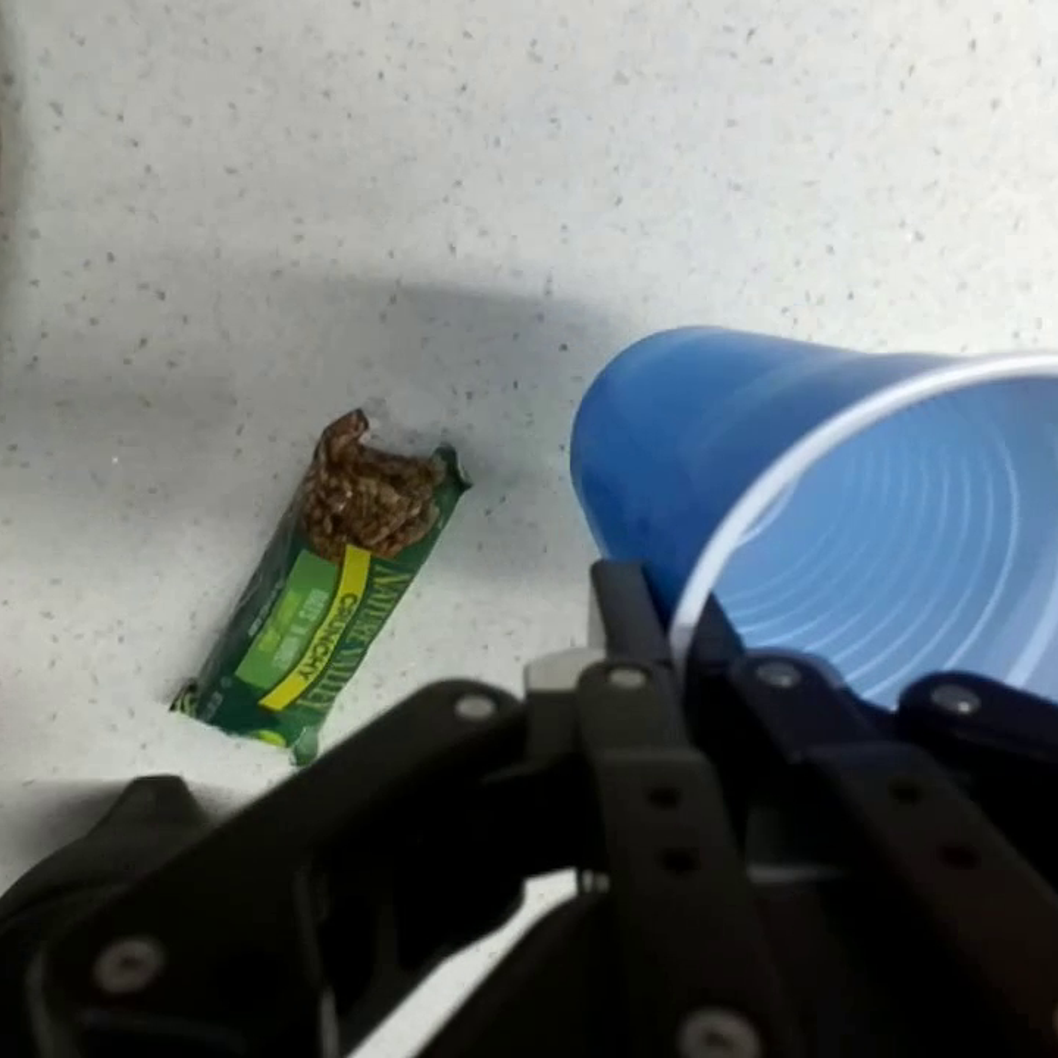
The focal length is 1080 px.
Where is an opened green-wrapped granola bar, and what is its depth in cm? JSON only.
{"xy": [322, 589], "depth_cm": 31.8}
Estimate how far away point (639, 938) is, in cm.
8.0
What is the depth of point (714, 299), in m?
0.30
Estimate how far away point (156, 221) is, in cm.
28.3
